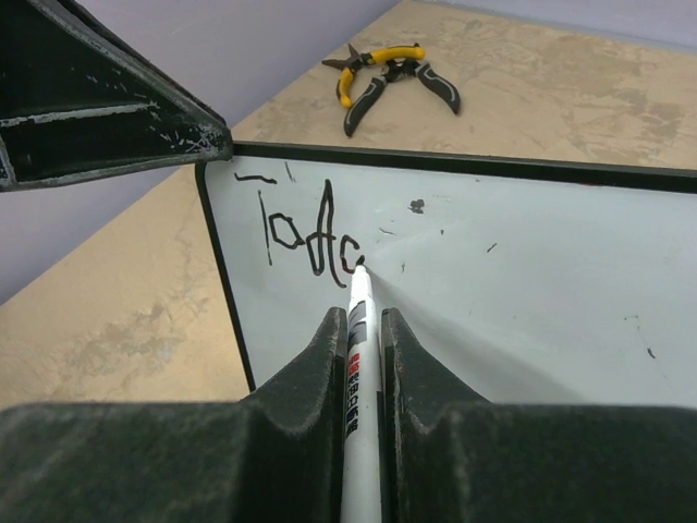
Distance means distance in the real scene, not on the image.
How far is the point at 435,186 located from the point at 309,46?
1.862ft

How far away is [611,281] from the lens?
0.478 ft

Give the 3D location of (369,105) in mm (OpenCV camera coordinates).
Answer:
(25, -182, 553)

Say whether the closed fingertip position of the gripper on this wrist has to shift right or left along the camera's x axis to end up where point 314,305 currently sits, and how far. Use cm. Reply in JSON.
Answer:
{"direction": "left", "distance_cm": 2.2}

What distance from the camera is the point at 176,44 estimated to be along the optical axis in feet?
1.827

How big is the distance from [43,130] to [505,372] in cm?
19.5

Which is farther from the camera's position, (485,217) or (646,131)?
(646,131)

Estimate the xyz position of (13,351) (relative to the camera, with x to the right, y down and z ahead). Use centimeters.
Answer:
(-34.0, 9.2, 49.2)

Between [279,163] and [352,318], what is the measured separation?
0.275 ft

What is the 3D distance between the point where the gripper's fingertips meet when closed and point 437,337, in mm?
58

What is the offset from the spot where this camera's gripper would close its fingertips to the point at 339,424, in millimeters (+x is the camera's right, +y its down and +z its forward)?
(-7, 7, -46)

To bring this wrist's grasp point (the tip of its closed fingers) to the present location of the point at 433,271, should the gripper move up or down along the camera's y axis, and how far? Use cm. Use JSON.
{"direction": "up", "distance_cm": 2.4}

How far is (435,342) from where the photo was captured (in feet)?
0.650

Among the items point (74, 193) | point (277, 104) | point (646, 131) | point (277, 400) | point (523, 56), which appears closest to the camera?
point (277, 400)

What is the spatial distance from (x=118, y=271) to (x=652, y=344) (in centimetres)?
50.6

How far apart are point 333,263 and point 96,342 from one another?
13.94 inches

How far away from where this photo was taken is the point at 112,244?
550mm

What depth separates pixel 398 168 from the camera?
170 mm

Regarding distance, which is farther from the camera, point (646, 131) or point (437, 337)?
point (646, 131)

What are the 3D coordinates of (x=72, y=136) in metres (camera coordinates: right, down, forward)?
(-0.102, -0.046, 0.179)

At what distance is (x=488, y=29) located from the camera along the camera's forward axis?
0.580m

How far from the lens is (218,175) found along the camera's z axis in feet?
0.726

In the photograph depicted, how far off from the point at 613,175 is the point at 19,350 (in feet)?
1.828

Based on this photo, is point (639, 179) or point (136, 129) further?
point (136, 129)

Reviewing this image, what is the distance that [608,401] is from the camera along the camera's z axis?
0.165 metres

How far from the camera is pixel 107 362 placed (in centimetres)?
44.2

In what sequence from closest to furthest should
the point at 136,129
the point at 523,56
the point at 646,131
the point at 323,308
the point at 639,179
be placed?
the point at 639,179, the point at 136,129, the point at 323,308, the point at 646,131, the point at 523,56
